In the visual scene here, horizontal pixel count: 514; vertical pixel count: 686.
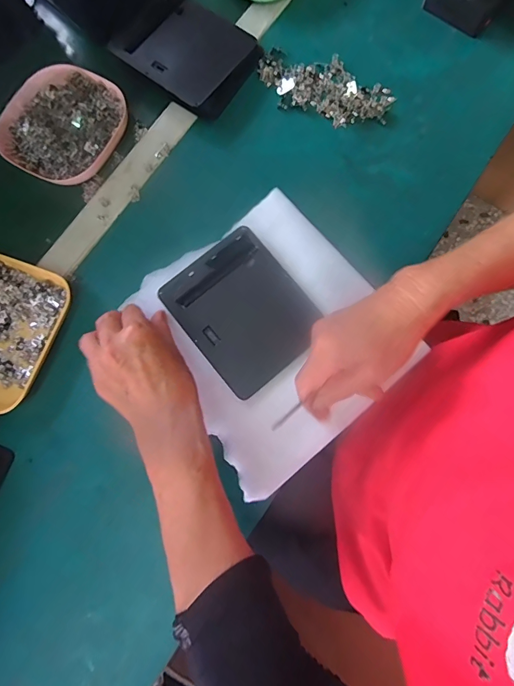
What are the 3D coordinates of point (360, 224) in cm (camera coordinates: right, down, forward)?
(10.8, -12.5, 39.8)

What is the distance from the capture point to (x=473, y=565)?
0.241 m

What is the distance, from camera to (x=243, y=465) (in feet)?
1.217

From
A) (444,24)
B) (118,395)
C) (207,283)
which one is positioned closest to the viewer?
(118,395)

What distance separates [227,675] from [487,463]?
0.671 feet

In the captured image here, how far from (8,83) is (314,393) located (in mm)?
534

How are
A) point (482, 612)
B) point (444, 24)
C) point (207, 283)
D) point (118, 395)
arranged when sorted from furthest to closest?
1. point (444, 24)
2. point (207, 283)
3. point (118, 395)
4. point (482, 612)

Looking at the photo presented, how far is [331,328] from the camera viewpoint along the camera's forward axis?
288mm

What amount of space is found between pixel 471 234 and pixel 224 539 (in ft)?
3.776

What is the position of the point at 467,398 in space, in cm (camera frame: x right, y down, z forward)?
(15.2, 3.8, 28.5)

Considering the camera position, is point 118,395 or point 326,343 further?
point 118,395

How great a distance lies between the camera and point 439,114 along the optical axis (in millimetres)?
408

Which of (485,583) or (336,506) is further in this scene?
(336,506)

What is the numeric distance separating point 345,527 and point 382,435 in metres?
0.109

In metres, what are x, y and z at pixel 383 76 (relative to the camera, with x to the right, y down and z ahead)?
(0.147, -0.309, 0.425)

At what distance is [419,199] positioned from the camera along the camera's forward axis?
39.7 centimetres

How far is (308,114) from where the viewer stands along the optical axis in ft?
1.383

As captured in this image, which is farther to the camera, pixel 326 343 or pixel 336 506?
pixel 336 506

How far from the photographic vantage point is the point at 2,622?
377 mm

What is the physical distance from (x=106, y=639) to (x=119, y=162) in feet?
1.546

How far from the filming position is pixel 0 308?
41.6 cm

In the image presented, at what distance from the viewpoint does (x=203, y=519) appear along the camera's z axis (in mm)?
292

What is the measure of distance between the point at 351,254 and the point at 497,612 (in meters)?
0.289
